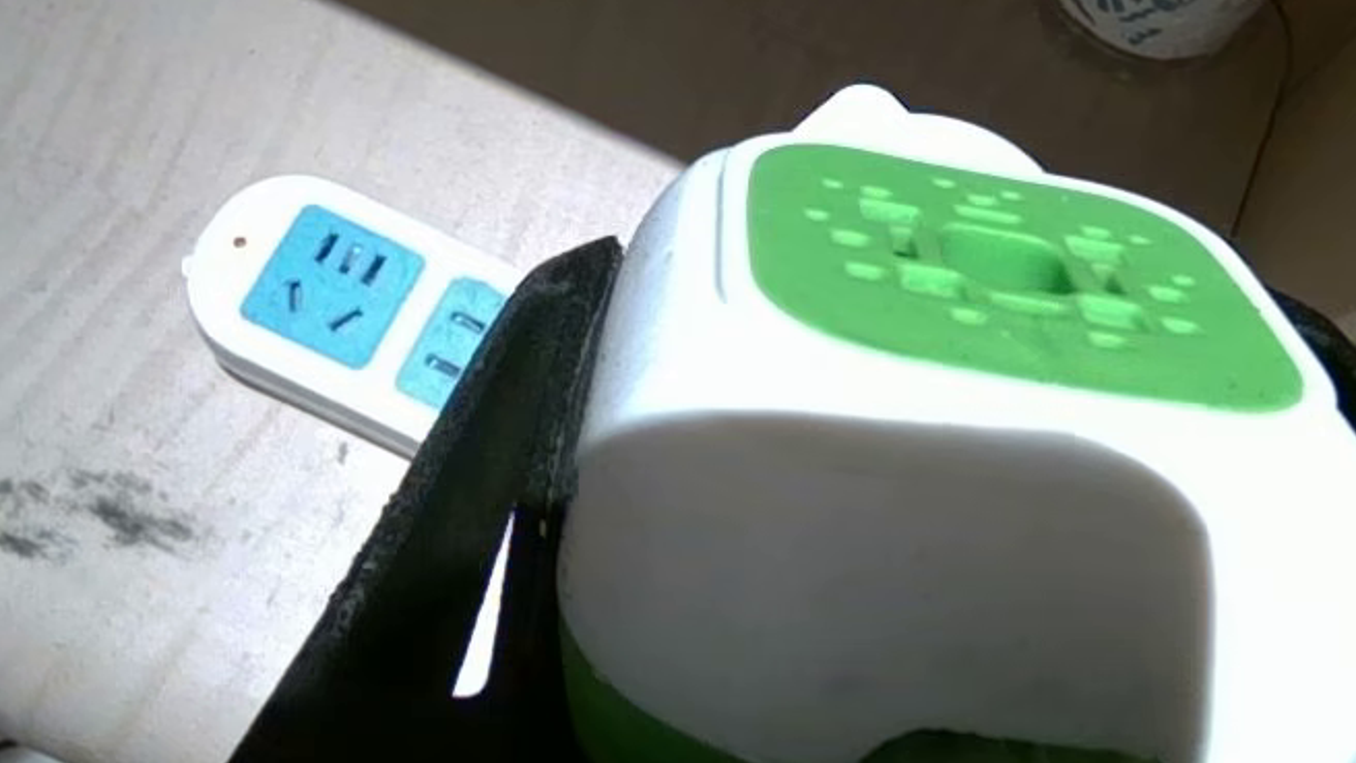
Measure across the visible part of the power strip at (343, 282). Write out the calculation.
Physical size: about 5.5 cm
Edges: (285, 399), (383, 205)
Apparent size = sqrt((383 - 285)^2 + (399 - 205)^2) = 217 px
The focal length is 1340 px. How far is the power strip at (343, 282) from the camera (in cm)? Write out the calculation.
Depth = focal length * physical size / apparent size = 1340 * 5.5 / 217 = 34.0 cm
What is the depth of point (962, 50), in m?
0.424
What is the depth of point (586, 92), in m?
0.395
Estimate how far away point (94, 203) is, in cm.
35.7
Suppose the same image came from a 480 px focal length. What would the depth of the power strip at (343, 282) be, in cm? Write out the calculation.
Depth = focal length * physical size / apparent size = 480 * 5.5 / 217 = 12.2 cm
